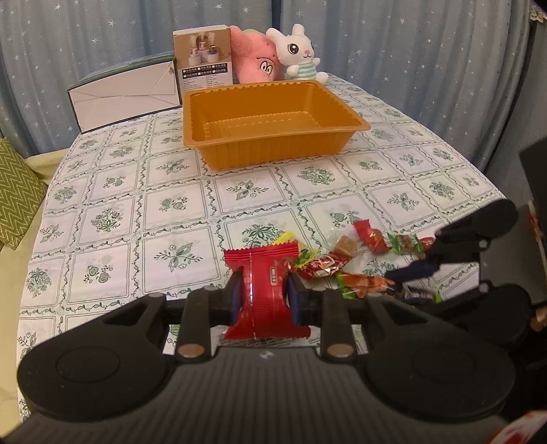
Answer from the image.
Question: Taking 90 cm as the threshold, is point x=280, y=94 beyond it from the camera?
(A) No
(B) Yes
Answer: (A)

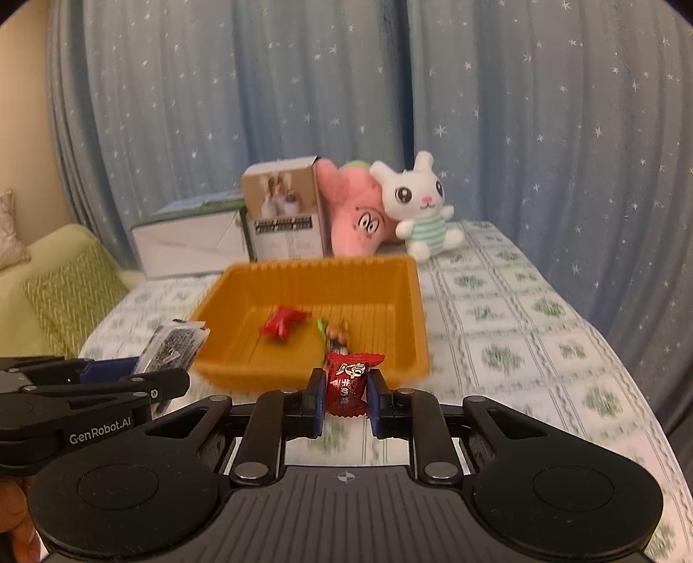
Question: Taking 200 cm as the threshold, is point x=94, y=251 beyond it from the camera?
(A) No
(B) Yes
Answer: (A)

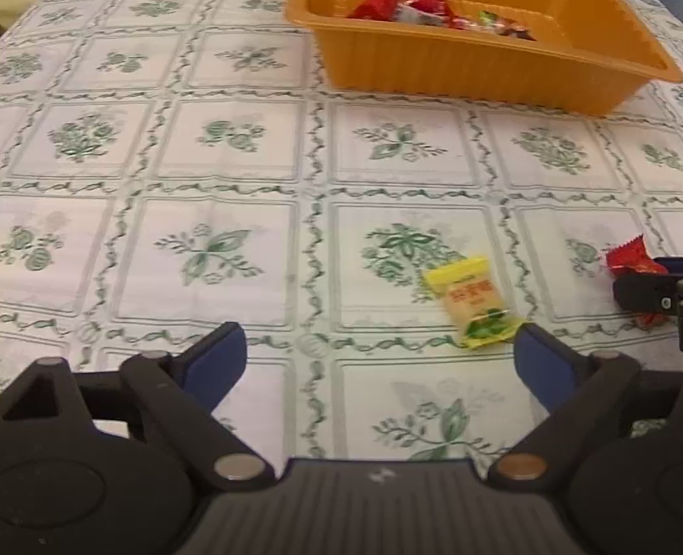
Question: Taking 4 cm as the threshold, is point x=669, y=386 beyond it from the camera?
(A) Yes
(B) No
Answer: (A)

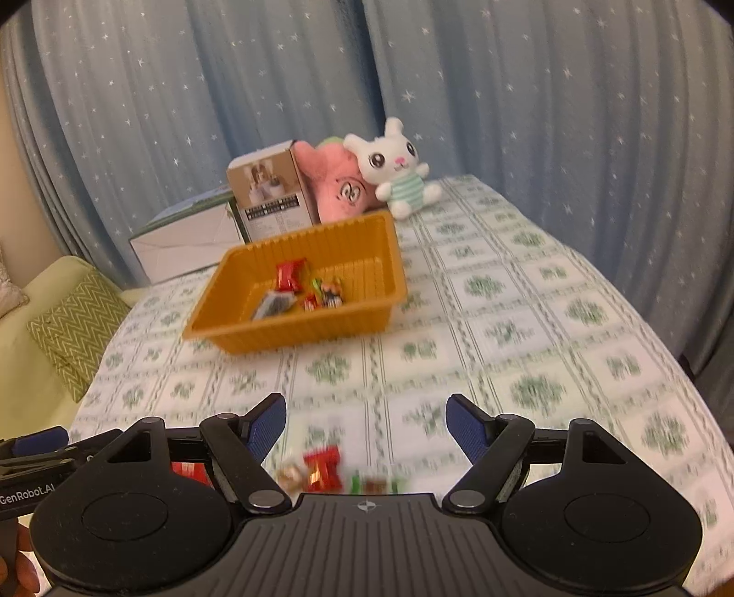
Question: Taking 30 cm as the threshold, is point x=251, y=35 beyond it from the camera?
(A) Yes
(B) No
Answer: (A)

